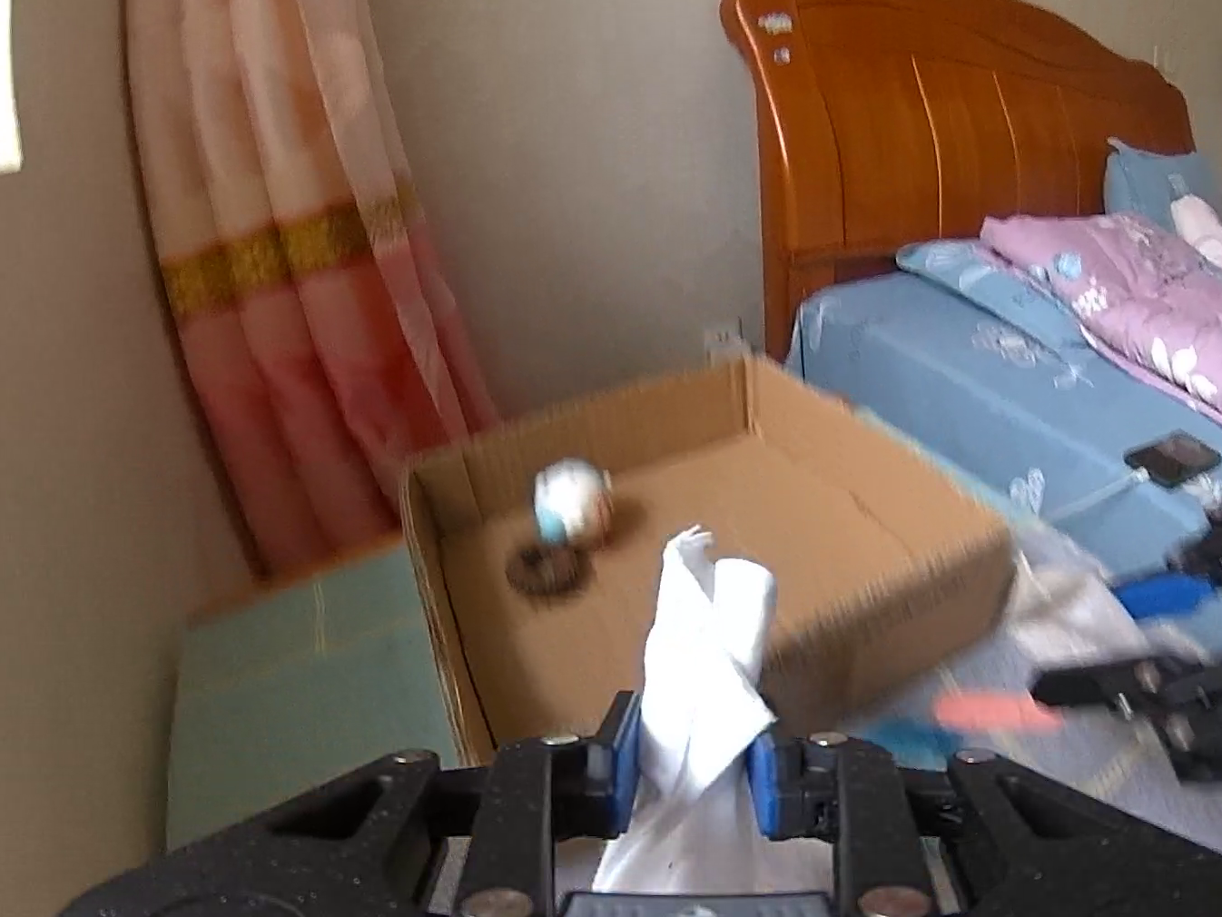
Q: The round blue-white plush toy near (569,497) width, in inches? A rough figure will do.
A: 2 in
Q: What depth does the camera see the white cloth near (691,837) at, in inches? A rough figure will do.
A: 5 in
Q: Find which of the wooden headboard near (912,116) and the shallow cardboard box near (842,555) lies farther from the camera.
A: the wooden headboard
